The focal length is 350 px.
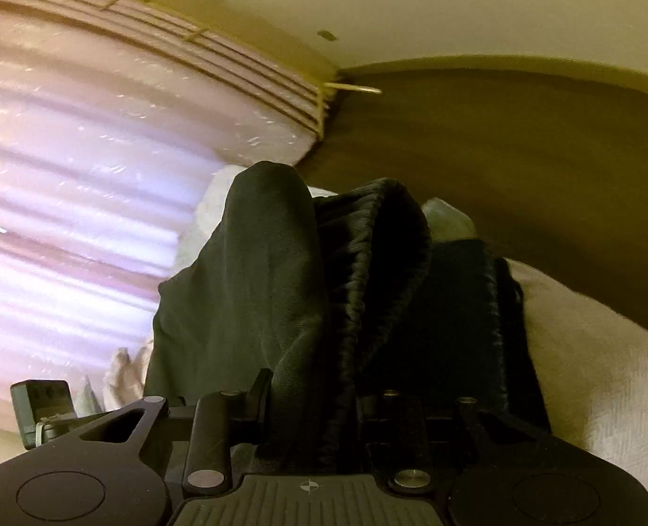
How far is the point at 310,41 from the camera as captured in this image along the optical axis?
152.4 cm

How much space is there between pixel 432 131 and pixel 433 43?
372mm

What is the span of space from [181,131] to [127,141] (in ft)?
0.885

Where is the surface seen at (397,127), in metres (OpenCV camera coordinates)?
(0.317, -0.577, 1.380)

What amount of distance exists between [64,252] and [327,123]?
1.539 metres

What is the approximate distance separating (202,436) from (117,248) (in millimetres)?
1759

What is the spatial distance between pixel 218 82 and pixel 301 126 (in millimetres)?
505

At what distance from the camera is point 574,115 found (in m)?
0.794

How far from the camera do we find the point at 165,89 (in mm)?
1375

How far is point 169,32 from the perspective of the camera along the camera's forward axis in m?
1.244

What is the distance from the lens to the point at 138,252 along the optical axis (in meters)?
1.578

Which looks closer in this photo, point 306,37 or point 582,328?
point 582,328

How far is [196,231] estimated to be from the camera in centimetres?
107.9

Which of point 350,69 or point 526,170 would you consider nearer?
point 526,170

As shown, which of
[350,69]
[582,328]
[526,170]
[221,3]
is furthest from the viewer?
[350,69]

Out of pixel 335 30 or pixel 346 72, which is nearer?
pixel 335 30

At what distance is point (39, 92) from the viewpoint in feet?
3.431

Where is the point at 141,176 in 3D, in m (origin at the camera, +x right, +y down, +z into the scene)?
(-0.862, -0.431, 1.469)

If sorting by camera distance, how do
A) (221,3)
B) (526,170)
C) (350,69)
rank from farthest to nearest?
(350,69) → (221,3) → (526,170)

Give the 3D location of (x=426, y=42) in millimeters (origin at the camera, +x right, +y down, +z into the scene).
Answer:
(410, -875, 1130)

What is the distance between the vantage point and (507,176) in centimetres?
93.5

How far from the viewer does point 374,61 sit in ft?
4.872

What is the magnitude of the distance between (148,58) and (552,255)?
1.744m
